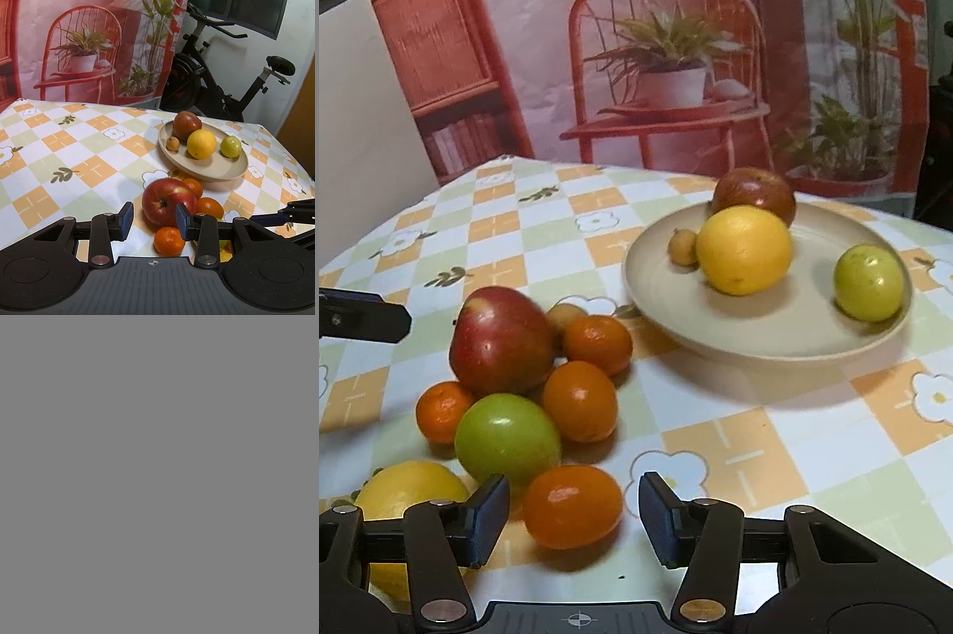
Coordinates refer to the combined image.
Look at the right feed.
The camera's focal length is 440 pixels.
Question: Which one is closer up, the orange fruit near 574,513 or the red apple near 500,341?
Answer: The orange fruit is closer to the camera.

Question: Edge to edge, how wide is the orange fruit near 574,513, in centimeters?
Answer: Just about 4.0 cm.

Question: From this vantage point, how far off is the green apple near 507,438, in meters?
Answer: Looks like 0.184 m.

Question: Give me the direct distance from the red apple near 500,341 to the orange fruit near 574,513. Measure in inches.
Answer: 3.7 in

